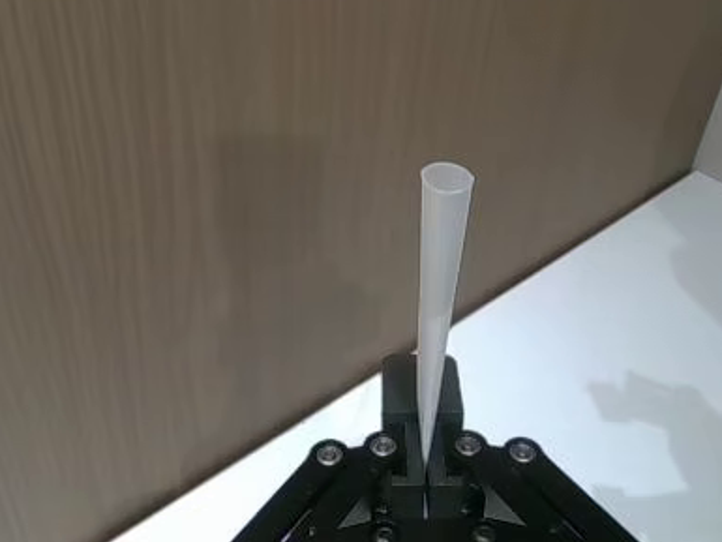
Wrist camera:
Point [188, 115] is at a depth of 292 millimeters.
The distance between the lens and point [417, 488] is 155 millimeters.
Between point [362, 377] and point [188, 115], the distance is 262 millimeters.
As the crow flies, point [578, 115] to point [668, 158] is 223 millimeters.
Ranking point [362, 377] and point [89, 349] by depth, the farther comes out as point [362, 377].
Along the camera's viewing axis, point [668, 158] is 688 millimeters out.
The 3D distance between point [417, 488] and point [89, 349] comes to 212 millimeters.
